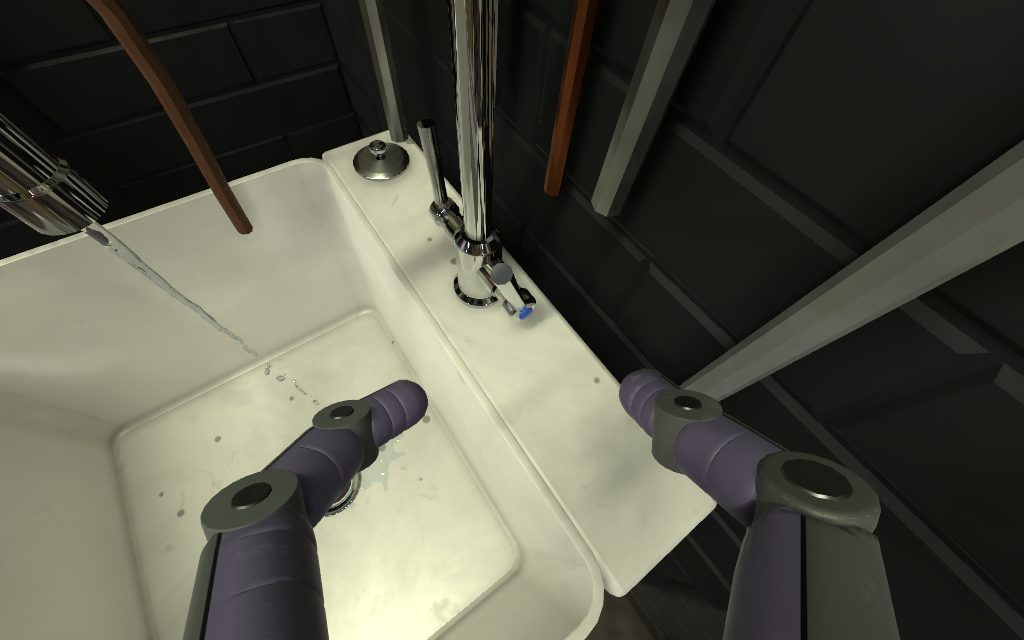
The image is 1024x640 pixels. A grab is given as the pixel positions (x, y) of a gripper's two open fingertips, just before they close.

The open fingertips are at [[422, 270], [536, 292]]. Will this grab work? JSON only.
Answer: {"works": false, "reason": "off_balance"}

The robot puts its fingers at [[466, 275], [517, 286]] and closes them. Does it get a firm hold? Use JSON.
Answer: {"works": false, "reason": "finger_hits_object"}

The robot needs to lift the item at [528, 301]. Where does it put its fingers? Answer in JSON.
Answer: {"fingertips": [[446, 270], [538, 291]]}

